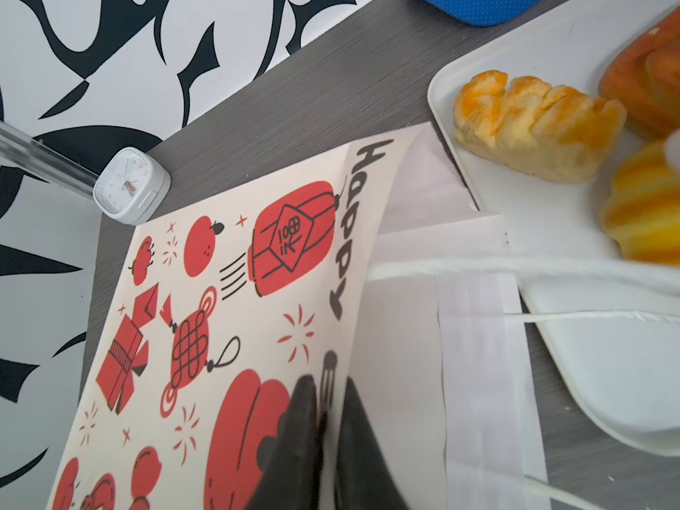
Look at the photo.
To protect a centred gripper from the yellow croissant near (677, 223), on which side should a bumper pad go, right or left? right
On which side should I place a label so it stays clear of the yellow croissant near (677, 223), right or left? left
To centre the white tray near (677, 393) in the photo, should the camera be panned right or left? right
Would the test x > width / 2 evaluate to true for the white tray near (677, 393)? yes
